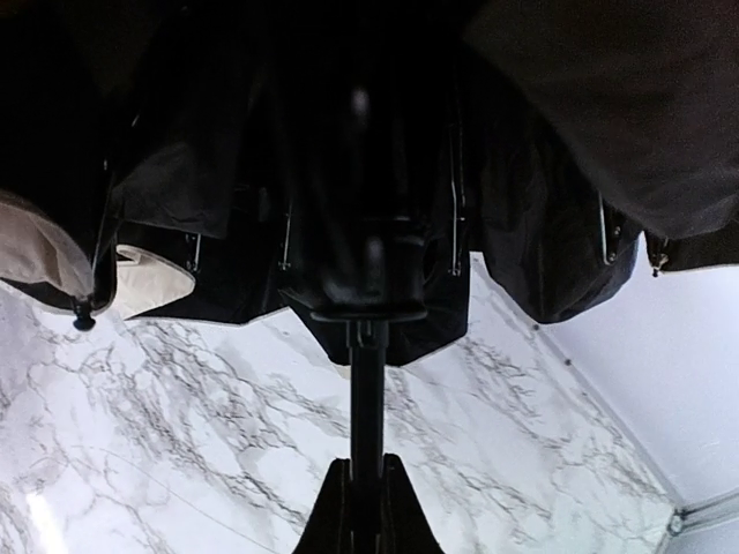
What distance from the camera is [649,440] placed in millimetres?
427

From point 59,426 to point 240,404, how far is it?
18.1 centimetres

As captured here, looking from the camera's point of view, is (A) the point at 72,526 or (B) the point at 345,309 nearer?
(B) the point at 345,309

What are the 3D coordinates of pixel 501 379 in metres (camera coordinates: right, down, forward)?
(0.168, 0.125, 0.443)

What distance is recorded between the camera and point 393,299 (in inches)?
3.09

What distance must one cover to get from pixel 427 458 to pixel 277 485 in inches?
5.80

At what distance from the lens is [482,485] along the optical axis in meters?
0.353

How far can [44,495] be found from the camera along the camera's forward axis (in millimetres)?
231

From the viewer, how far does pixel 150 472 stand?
281mm

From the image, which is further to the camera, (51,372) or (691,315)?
(691,315)

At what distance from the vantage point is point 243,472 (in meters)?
0.308

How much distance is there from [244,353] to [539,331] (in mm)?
386

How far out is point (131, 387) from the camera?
323 mm

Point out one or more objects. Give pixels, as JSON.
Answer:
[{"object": "thin black shaft", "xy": [367, 381]}]

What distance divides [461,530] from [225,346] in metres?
0.295

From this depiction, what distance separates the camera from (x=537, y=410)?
427 mm

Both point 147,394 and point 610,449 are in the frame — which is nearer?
point 147,394

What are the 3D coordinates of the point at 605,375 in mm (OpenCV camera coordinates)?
(341, 141, 469)
